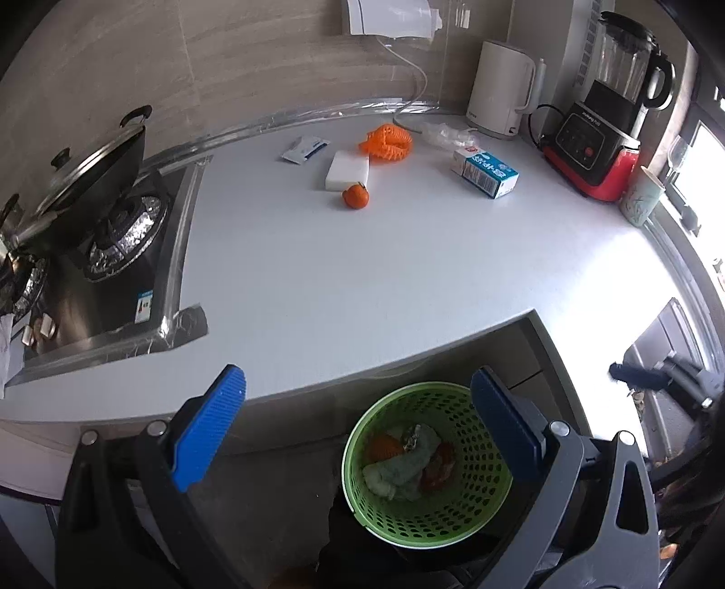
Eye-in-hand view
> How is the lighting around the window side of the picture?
Bright daylight, somewhat overexposed
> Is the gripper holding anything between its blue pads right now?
No, nothing between them
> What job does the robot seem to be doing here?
Probably clearing up a kitchen counter
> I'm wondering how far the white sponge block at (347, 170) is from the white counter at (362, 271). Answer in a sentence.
The distance of the white counter at (362, 271) from the white sponge block at (347, 170) is about 7.6 in.
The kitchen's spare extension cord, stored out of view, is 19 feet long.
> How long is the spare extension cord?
The spare extension cord is 19 feet long.
